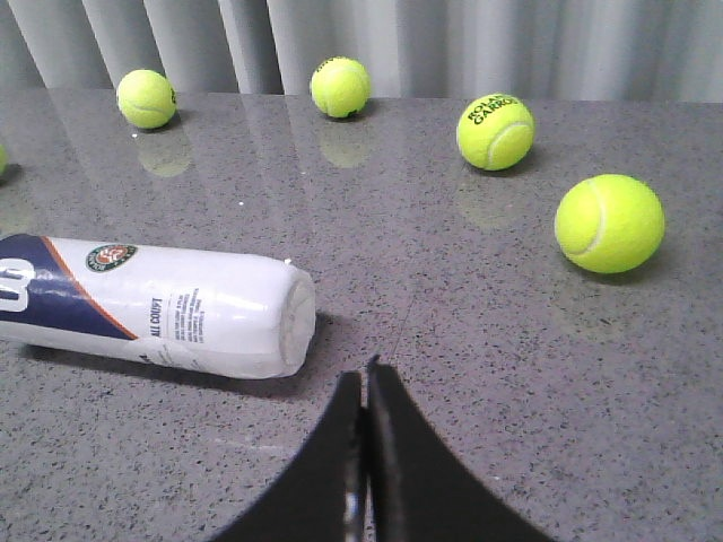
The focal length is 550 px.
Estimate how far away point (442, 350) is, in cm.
33.6
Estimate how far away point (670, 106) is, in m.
0.575
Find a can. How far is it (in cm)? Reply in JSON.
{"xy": [219, 313], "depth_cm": 27.6}
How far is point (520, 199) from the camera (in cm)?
46.4
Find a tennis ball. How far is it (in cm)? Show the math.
Position in the image: (608, 219)
Endpoints: (609, 174), (609, 272)
Size in the image = 272 - 174 = 98 px
True size ~ 6.4 cm
Depth = focal length * true size / size in the image = 550 * 6.4 / 98 = 35.9 cm
